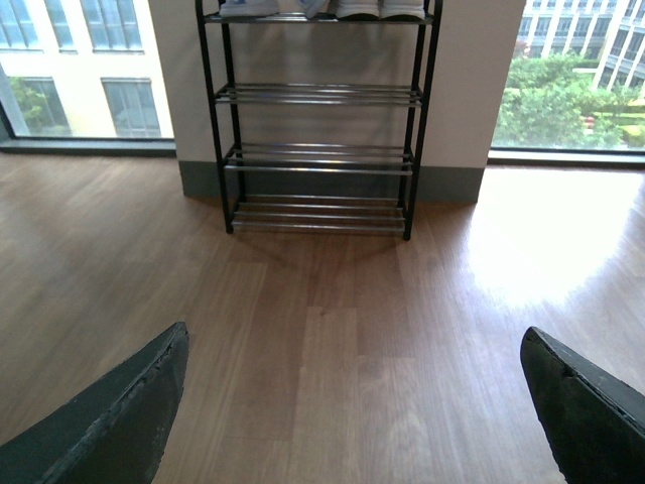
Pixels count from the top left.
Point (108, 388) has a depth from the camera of 7.2 cm.
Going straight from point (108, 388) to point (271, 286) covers 85.0 cm.
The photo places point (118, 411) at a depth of 6.9 cm.
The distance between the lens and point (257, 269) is 97.3 cm.
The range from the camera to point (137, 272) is 95.5 cm.
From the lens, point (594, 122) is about 152.9 cm away.
